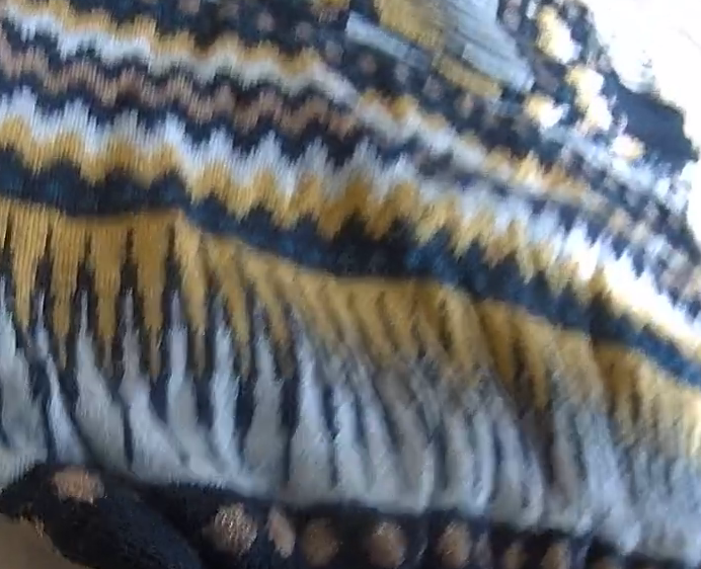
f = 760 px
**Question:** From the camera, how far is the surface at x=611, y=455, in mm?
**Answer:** 244 mm

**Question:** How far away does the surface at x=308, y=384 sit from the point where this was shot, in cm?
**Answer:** 19.6 cm

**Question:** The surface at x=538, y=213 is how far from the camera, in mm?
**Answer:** 290 mm

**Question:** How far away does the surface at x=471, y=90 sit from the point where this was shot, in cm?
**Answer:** 33.6 cm

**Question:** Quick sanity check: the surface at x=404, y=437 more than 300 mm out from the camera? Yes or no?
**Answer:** no

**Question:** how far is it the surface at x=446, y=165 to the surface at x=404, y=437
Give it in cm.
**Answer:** 11.9 cm

